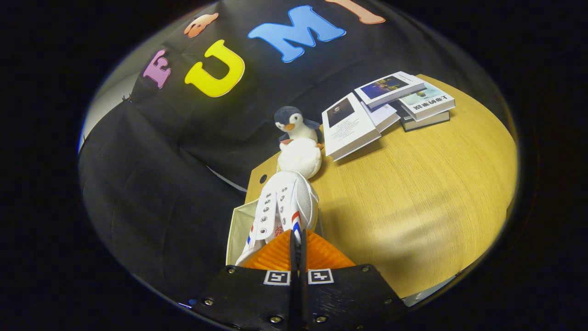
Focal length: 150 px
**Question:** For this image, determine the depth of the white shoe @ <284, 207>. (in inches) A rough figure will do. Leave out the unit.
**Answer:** 6

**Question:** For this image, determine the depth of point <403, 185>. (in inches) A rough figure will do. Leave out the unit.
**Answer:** 11

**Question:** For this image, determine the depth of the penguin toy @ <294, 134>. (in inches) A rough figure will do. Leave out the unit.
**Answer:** 21

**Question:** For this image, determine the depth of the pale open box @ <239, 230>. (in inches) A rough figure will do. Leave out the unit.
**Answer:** 14

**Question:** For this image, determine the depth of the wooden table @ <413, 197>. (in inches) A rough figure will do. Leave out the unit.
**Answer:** 10

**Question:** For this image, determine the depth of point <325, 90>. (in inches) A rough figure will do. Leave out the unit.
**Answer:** 23

